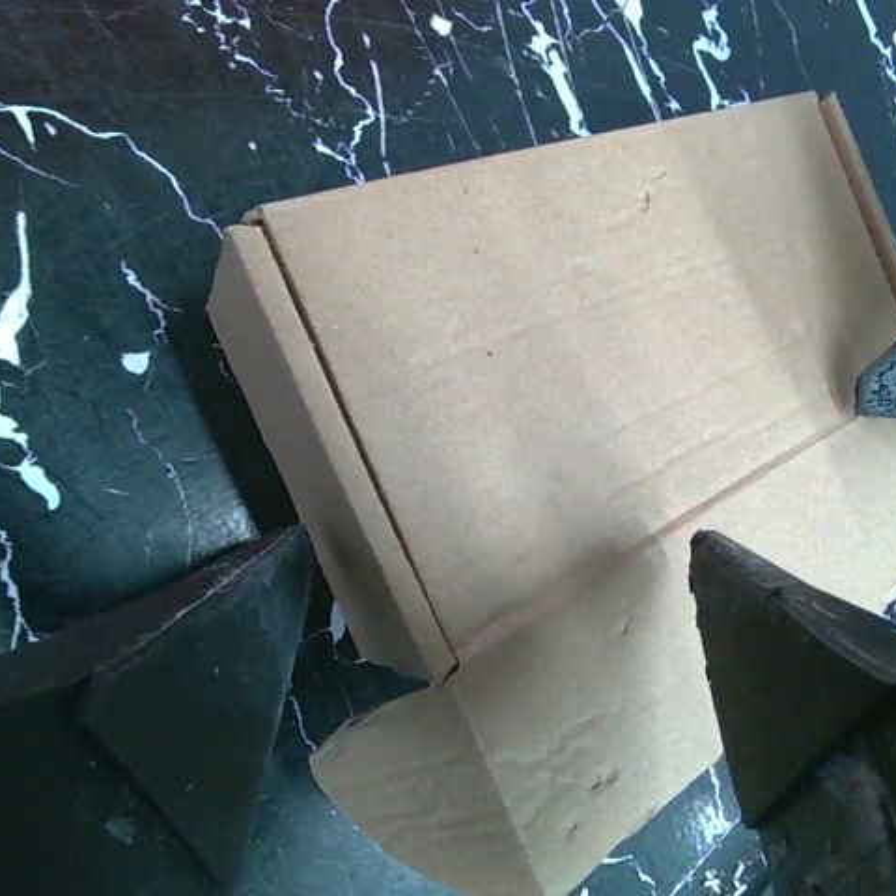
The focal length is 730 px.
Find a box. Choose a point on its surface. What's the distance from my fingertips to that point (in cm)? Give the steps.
Where the fingertips would meet: at (495, 549), depth ~ 14.9 cm
Box: at (532, 364), depth ~ 15.2 cm
Forward = object depth - fingertip depth = 15.2 - 14.9 = 0.3 cm
Right of the fingertips ~ 0.8 cm
Down from the fingertips ~ -3.8 cm
Total distance = sqrt(forward**2 + right**2 + down**2) = sqrt(0.3**2 + 0.8**2 + (-3.8)**2) = 3.9 cm
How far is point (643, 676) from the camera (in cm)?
15.3
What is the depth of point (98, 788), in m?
0.07
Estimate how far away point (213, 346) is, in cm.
17.2
